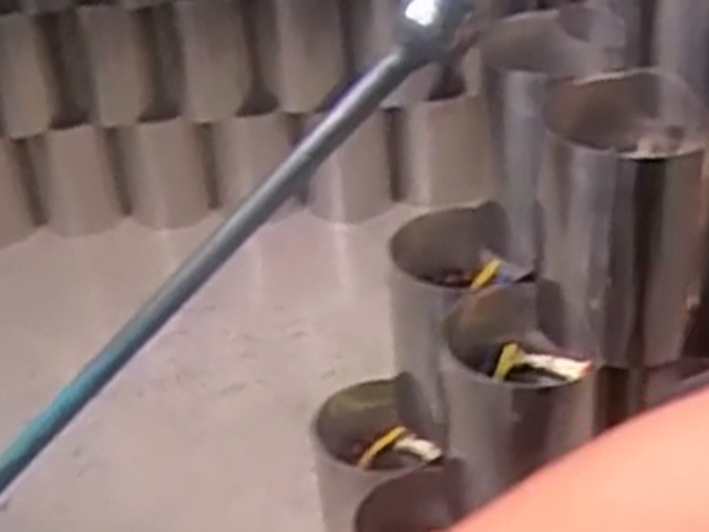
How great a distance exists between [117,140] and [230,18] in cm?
23.7

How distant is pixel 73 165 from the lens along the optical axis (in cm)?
156.1

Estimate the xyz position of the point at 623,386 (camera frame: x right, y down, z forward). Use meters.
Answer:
(0.182, 0.082, 0.827)

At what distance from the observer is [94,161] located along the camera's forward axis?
1.56 meters

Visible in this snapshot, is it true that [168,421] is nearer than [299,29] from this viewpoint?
Yes

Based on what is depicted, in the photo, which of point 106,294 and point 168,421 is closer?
point 168,421

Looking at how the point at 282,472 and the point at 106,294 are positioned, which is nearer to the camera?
the point at 282,472

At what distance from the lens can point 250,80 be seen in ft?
4.84

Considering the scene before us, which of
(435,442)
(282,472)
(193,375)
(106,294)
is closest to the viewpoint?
(435,442)

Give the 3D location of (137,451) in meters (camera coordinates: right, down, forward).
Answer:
(-0.226, 0.193, 1.265)

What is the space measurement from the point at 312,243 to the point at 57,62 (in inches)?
15.56

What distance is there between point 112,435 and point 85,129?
1.420 ft

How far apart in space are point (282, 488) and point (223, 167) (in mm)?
511

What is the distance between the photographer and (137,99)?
59.84 inches

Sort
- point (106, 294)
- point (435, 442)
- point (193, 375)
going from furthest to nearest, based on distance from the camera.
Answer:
point (106, 294) → point (193, 375) → point (435, 442)

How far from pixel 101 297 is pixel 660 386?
858mm

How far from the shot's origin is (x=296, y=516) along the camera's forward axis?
116.8cm

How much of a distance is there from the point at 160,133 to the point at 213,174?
0.09m

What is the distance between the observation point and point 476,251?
3.264ft

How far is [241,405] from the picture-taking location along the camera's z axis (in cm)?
132.3

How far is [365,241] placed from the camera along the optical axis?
1.50 m

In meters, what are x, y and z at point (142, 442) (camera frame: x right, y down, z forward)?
(-0.223, 0.186, 1.279)

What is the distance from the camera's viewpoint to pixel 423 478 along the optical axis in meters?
0.96
